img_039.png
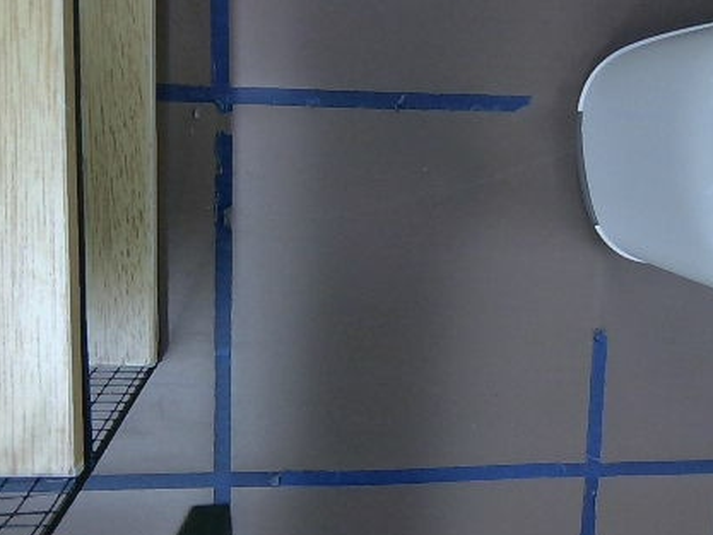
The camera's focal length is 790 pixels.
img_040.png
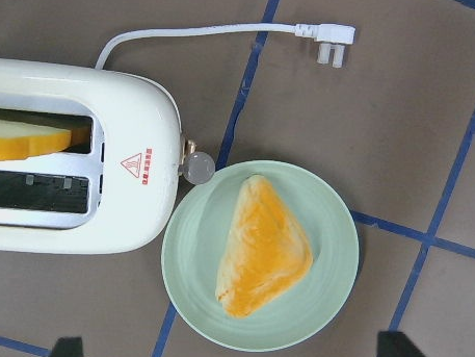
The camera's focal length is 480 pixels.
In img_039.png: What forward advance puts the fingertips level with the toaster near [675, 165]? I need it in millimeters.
214 mm
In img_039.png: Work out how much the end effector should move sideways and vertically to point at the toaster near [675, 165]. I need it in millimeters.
right by 110 mm, up by 66 mm
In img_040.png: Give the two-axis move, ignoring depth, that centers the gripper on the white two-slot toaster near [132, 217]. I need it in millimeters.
left by 53 mm, up by 6 mm
